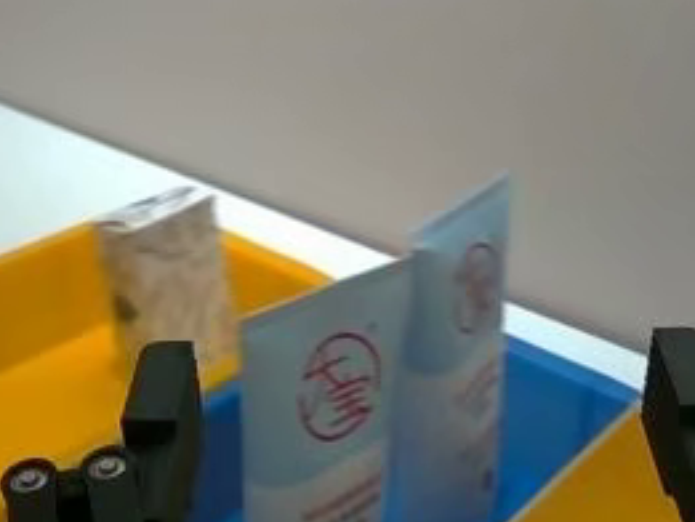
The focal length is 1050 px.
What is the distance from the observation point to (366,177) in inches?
30.77

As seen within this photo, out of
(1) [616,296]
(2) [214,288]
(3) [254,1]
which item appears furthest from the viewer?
(3) [254,1]

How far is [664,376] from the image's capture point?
0.168m

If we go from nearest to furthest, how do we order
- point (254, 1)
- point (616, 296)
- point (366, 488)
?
1. point (366, 488)
2. point (616, 296)
3. point (254, 1)

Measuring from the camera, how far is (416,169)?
74.8 centimetres

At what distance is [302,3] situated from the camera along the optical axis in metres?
0.755

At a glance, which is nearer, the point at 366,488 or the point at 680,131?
the point at 366,488

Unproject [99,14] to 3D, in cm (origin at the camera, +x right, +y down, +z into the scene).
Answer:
(-20.9, -20.9, 89.1)

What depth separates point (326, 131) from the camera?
78.8 centimetres

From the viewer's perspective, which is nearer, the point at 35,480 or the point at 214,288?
the point at 35,480

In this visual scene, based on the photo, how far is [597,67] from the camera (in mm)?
635

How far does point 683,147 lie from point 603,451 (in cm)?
29.9

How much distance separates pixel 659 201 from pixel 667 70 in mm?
83

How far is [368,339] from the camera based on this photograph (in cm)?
36.1

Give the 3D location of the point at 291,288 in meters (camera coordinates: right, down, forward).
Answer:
(-0.031, 0.016, 0.600)

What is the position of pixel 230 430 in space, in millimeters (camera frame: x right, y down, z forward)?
(-53, 77, 479)

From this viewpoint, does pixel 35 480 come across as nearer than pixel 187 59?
Yes

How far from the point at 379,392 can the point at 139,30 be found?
58.0cm

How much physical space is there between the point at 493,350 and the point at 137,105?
0.556 meters

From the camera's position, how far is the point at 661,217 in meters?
0.646

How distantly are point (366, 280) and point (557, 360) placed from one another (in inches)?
7.22

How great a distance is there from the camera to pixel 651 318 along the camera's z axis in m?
0.678

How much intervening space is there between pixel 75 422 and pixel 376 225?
30.1 centimetres
